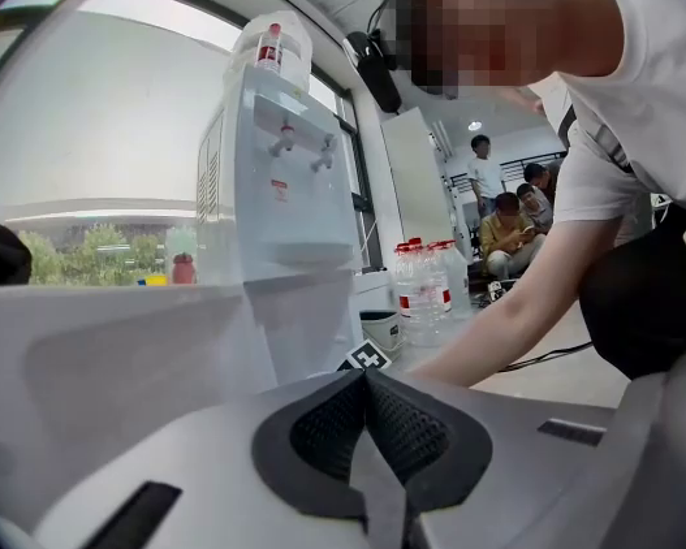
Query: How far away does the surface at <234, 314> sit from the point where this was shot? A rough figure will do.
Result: It's 24 cm away.
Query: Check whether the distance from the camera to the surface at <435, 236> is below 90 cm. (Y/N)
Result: N.
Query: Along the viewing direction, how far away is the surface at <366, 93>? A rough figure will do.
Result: Roughly 172 cm from the viewpoint.
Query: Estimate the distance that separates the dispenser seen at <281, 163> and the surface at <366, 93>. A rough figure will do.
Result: About 229 cm apart.
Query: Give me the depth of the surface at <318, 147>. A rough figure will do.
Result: About 42 cm from the camera.
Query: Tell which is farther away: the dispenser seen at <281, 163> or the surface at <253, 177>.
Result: The farther one is the dispenser seen at <281, 163>.
